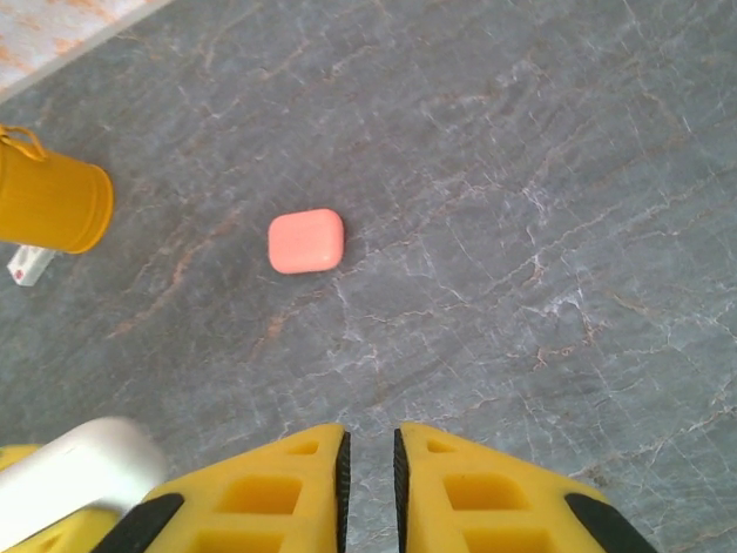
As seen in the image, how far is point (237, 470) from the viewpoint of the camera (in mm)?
70

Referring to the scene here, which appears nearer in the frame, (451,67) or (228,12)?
(451,67)

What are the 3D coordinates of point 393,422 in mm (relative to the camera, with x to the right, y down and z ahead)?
(17, 98, 308)

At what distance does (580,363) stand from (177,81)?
420mm

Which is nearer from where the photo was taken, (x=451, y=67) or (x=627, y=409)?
(x=627, y=409)

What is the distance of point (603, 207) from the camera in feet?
0.892

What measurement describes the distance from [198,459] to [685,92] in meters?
0.423

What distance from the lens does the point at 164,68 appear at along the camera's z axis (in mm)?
441

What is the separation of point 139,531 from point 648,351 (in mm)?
272

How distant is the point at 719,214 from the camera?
0.815ft

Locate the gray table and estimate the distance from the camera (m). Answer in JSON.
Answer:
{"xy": [542, 204], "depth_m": 0.287}

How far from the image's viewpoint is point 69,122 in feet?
1.611

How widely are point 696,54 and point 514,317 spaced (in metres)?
0.185

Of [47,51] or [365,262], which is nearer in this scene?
[365,262]

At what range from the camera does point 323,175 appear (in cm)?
35.4

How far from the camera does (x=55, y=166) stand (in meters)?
0.400

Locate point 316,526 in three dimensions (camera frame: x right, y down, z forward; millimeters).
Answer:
(-6, 31, 57)

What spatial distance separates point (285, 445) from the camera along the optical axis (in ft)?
0.259
